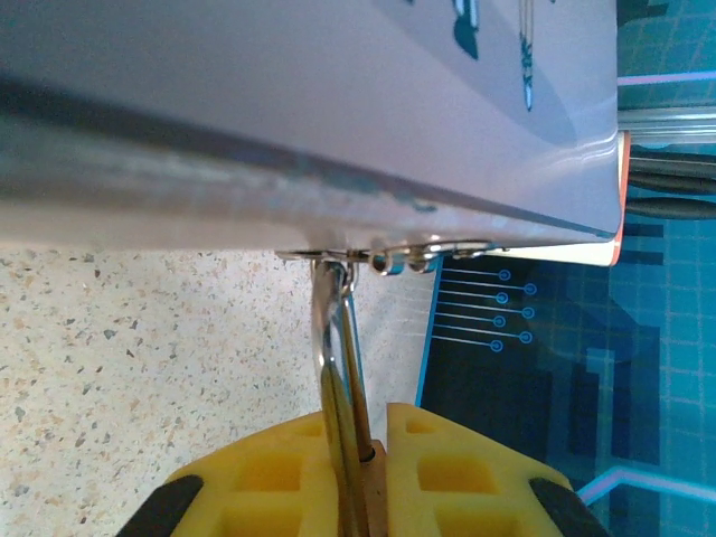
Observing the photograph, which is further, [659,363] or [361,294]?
[659,363]

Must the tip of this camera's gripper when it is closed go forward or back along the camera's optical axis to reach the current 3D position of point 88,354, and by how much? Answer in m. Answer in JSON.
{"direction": "forward", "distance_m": 0.046}

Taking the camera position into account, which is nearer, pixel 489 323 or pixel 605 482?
pixel 605 482

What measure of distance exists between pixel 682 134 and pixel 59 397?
31.90 inches

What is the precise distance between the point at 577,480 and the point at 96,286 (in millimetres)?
606

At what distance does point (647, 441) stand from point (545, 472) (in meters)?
0.610

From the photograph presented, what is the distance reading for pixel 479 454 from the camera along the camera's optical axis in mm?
68

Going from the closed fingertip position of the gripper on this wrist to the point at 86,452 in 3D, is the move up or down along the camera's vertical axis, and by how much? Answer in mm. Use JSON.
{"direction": "down", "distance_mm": 26}

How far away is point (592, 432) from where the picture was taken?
0.561 m

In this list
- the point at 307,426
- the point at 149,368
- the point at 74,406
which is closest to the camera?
the point at 307,426

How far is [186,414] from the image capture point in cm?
18.2

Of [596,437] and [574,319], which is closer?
[596,437]

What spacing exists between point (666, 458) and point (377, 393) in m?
0.388

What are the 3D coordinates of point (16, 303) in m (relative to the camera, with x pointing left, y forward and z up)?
(0.093, 0.118, -0.010)

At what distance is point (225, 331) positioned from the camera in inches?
7.94

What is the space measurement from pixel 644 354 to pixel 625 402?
7.0 cm

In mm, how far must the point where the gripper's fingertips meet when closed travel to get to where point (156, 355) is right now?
105

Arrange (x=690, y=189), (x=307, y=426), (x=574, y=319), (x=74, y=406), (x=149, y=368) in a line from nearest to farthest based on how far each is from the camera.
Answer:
(x=307, y=426) < (x=74, y=406) < (x=149, y=368) < (x=690, y=189) < (x=574, y=319)

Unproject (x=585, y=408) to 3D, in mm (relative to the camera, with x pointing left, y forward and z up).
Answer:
(-302, 573, -187)

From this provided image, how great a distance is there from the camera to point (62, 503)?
5.30 inches

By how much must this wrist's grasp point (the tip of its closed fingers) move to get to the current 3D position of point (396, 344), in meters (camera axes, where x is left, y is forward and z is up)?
(-0.040, 0.373, -0.047)

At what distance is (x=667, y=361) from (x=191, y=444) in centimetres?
60.7

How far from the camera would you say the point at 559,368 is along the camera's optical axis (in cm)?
60.0

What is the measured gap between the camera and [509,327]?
642 mm

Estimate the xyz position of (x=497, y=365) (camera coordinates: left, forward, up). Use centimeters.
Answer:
(-20.2, 62.8, -14.1)

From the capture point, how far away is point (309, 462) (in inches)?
2.66

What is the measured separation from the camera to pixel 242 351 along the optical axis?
0.215m
